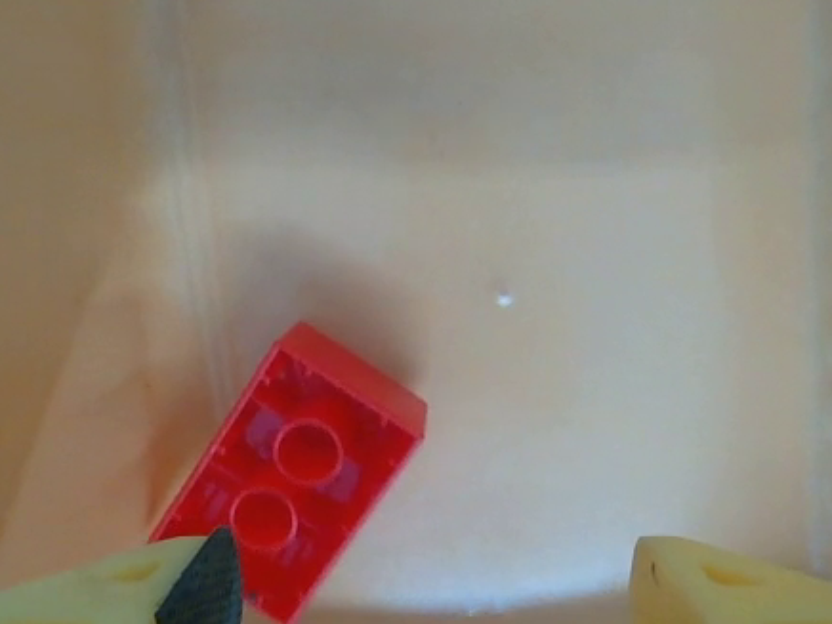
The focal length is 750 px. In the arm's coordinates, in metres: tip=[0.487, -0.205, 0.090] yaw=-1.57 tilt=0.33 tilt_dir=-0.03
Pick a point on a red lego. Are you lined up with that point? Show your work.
Red lego: at (291, 466)
Where the gripper would land: (425, 432)
Gap right in the image ≈ -0.024 m
Gap up in the image ≈ 0.000 m
Image right, in the arm's axes = (cos(yaw), sin(yaw)) = (cos(-1.57), sin(-1.57)) = (0.001, -1.000)
Image up, in the arm's axes = (-sin(yaw), cos(yaw)) = (1.000, 0.001)
Move = gap right × image right + gap up × image up = -0.024 × (0.001, -1.000) + 0.000 × (1.000, 0.001) = (0.000, 0.024) m
Goal = tip + move = (0.487, -0.205) + (0.000, 0.024) = (0.487, -0.181) m
Distance to move = √(0.000² + 0.024²) = 0.024 m
Lined up (within 0.02 m)? 0.024 ≥ 0.02, so no
